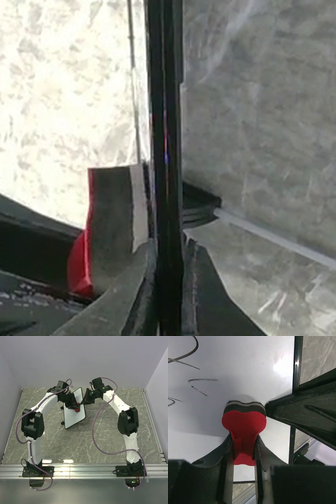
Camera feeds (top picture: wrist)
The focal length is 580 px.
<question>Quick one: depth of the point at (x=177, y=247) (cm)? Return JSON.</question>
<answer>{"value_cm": 12.2}</answer>
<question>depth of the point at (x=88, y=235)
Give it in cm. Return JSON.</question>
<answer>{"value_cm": 15.8}</answer>
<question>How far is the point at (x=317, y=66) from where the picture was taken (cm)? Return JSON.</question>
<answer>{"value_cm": 25.5}</answer>
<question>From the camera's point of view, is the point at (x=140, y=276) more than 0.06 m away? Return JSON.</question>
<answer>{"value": true}</answer>
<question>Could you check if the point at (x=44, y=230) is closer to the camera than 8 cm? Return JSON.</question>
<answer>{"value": false}</answer>
